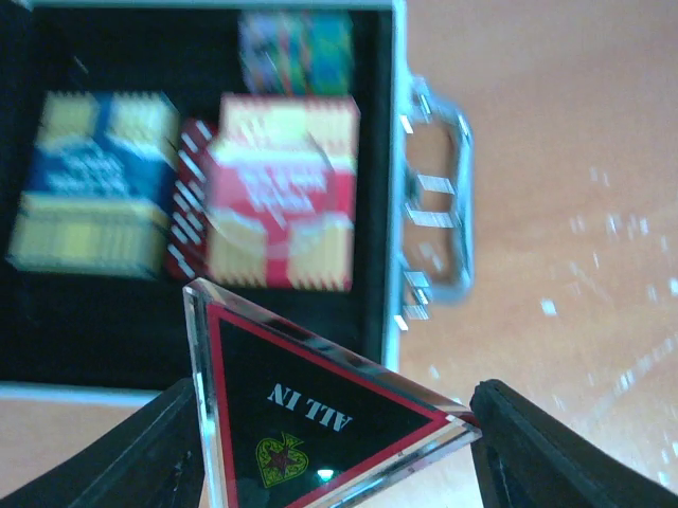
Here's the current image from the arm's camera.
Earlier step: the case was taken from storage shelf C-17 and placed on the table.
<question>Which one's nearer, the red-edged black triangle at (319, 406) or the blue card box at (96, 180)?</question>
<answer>The red-edged black triangle</answer>
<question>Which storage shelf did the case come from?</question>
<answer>Shelf C-17</answer>
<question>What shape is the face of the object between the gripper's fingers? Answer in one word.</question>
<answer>Triangle</answer>
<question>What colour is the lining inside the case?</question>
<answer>Black</answer>
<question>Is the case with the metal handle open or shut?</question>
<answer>The case is open.</answer>
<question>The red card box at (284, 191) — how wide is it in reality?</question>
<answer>~6.9 centimeters</answer>
